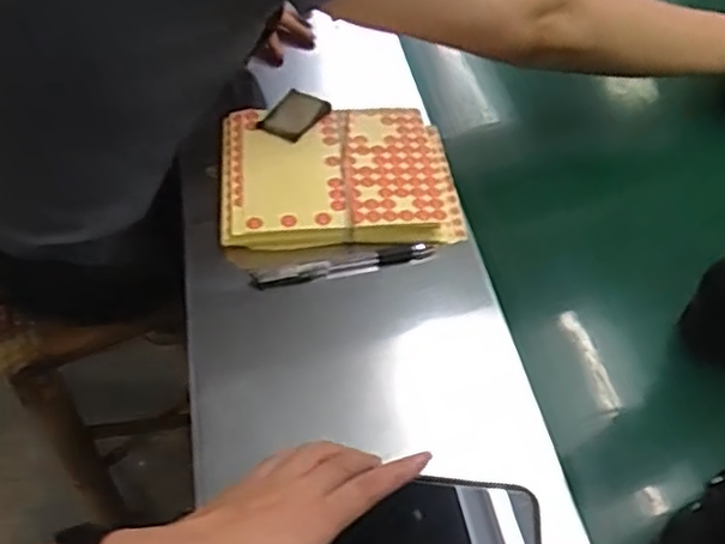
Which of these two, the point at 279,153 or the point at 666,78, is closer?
the point at 279,153

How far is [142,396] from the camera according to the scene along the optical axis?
58.87 inches

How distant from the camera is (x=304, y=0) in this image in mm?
634

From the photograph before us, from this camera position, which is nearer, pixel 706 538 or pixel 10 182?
pixel 706 538

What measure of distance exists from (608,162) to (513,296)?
0.787 feet

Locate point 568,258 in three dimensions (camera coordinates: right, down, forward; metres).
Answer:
(0.274, -0.018, 1.022)

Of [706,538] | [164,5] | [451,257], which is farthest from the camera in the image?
[451,257]

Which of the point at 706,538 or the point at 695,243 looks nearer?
the point at 706,538

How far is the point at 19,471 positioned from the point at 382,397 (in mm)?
679

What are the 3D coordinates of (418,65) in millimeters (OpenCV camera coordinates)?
(58, -211, 792)

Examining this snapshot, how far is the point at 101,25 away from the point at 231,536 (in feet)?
1.576

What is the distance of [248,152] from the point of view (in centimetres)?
69.0

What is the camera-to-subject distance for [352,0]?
0.646 metres

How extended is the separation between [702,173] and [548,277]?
0.235 m

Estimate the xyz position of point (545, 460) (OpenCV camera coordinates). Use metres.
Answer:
(0.283, 0.292, 1.191)

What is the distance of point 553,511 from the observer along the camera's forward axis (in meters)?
1.197

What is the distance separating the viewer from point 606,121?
87.1 centimetres

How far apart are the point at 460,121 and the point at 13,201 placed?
18.62 inches

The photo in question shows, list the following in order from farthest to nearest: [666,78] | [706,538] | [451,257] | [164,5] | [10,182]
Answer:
1. [451,257]
2. [666,78]
3. [10,182]
4. [164,5]
5. [706,538]

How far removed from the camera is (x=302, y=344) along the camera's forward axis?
3.360 feet

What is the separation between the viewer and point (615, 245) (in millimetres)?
996

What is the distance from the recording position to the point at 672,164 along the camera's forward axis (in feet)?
3.034

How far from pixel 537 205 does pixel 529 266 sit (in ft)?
0.318
